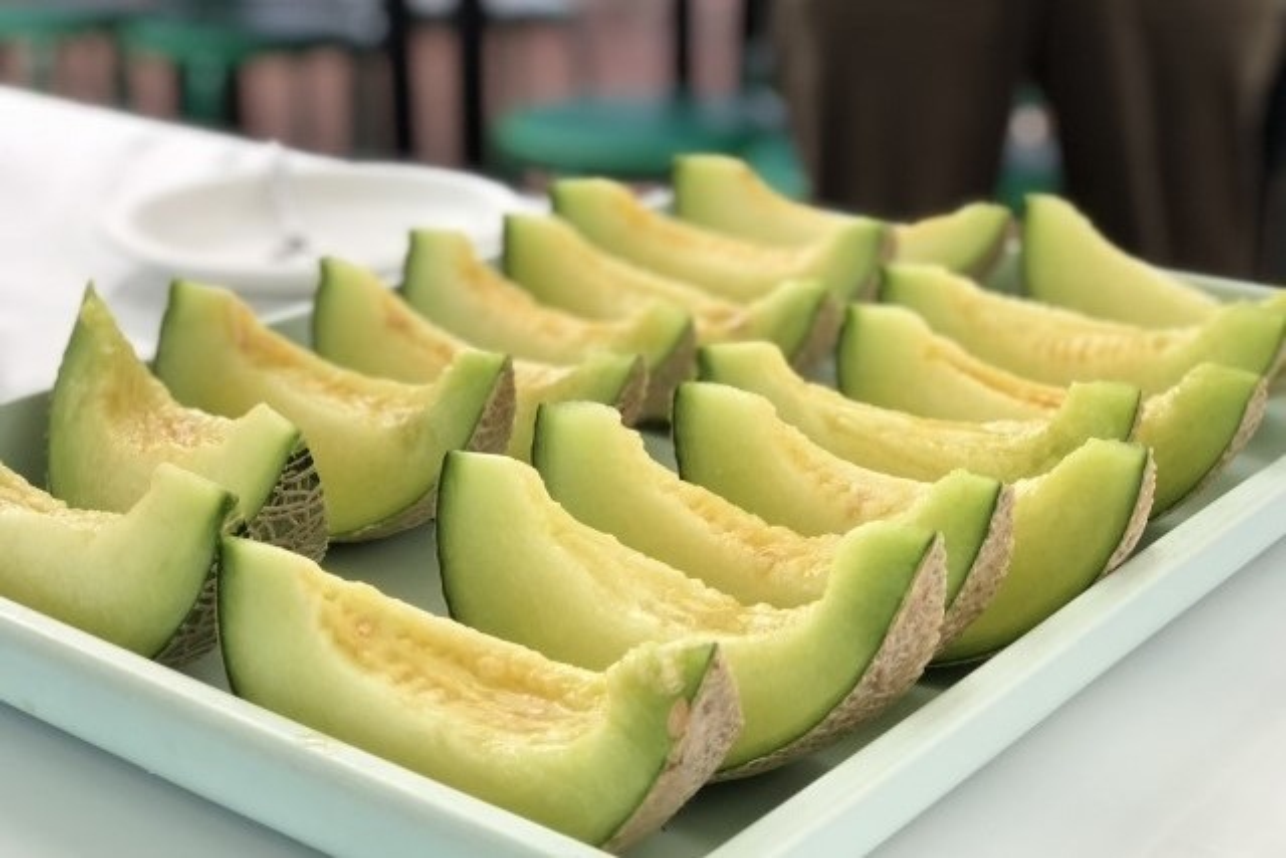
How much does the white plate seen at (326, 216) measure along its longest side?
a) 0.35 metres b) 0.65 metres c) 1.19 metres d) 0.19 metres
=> d)
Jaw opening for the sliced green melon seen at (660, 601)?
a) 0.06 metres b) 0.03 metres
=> a)
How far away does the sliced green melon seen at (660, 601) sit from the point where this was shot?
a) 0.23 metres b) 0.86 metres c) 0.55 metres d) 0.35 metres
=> b)
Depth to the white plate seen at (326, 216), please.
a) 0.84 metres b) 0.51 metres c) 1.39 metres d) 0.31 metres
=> c)
